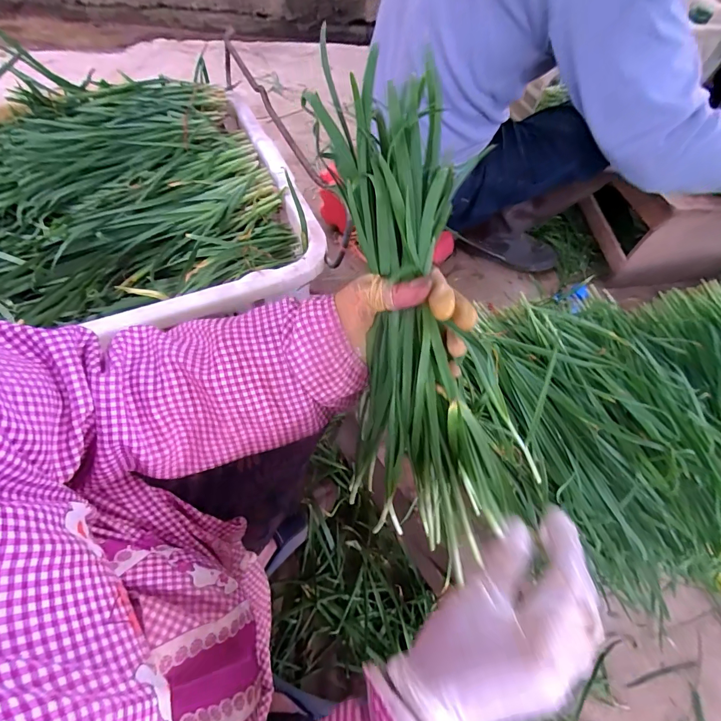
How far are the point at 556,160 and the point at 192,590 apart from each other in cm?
83.0

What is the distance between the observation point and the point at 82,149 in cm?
55.1

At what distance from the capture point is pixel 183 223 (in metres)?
0.529

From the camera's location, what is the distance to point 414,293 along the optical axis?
0.290 metres

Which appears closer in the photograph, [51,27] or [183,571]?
[183,571]

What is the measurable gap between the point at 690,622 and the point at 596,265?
79.2 centimetres

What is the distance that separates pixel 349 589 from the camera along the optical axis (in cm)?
61.4

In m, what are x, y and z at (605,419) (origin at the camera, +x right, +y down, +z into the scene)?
(0.310, 0.075, 0.494)

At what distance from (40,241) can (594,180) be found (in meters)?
0.937

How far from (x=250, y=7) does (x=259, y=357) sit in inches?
77.59

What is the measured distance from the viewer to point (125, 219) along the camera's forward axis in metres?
0.535

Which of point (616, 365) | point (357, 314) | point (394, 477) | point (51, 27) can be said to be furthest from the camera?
point (51, 27)

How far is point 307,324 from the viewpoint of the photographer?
310 millimetres

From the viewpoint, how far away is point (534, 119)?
745 millimetres

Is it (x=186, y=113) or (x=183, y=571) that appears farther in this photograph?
(x=186, y=113)

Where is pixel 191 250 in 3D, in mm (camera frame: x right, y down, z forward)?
(-223, -146, 515)

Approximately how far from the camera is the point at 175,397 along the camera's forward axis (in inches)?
12.49

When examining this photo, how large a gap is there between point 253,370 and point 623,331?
1.779 ft

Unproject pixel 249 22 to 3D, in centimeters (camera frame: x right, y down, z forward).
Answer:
(-47.7, -144.7, 167.1)

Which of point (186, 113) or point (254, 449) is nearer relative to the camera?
point (254, 449)

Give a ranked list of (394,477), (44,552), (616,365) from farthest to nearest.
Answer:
(616,365) > (394,477) > (44,552)

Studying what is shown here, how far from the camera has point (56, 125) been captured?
0.543 meters

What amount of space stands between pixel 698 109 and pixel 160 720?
78.0 cm
